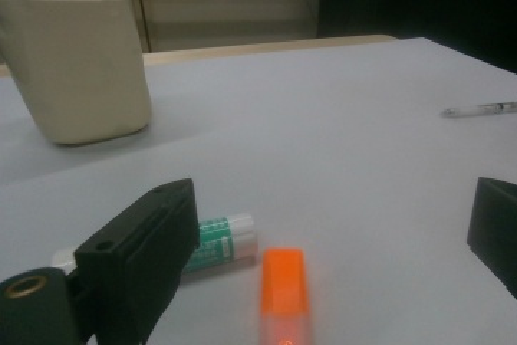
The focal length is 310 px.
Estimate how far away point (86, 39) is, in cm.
20.7
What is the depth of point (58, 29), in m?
0.195
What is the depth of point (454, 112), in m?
0.382
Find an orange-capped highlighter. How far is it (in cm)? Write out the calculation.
Location: (285, 305)
Opposite edges: (262, 296), (306, 296)
Span in pixels = 306 - 262 = 44 px
True span ≈ 2.3 cm
Distance from the camera = focal length × true span / span in pixels = 310 × 2.3 / 44 = 16.2 cm
